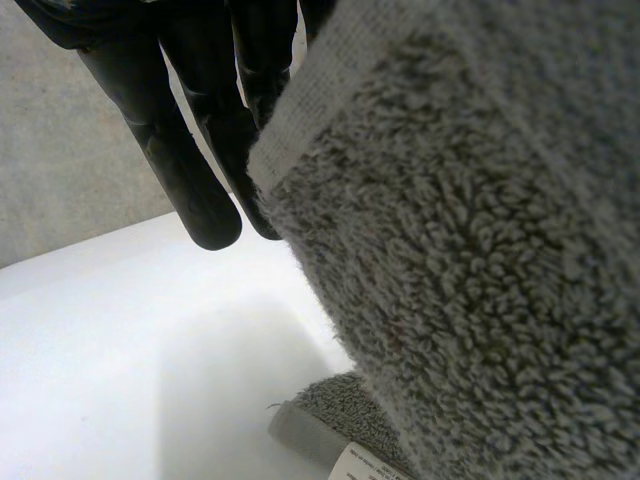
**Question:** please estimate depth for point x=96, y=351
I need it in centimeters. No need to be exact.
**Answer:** 32

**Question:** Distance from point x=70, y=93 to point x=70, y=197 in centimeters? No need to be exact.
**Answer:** 15

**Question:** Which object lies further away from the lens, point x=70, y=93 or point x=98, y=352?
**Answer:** point x=70, y=93

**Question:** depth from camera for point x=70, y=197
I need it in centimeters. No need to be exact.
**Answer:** 60

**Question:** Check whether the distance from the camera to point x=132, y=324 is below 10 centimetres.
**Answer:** No

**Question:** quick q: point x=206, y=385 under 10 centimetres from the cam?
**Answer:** No

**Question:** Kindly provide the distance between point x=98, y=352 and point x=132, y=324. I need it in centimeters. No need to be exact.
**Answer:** 4

